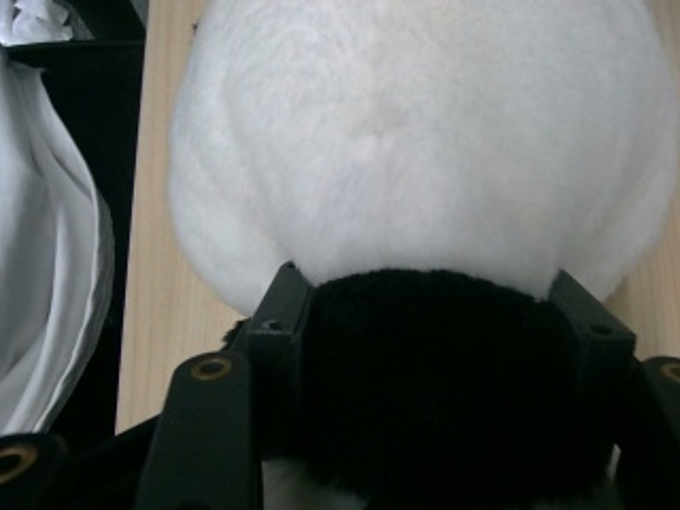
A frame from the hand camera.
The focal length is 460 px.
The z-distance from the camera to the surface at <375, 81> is 73 millimetres.
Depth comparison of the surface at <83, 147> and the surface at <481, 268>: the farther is the surface at <83, 147>.
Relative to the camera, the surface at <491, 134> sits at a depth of 75 millimetres.
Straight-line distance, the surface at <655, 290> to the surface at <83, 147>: 363 millimetres.
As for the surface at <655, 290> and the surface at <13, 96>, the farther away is the surface at <13, 96>.
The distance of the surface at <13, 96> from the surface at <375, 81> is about 298 millimetres.
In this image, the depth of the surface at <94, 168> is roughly 338 millimetres.
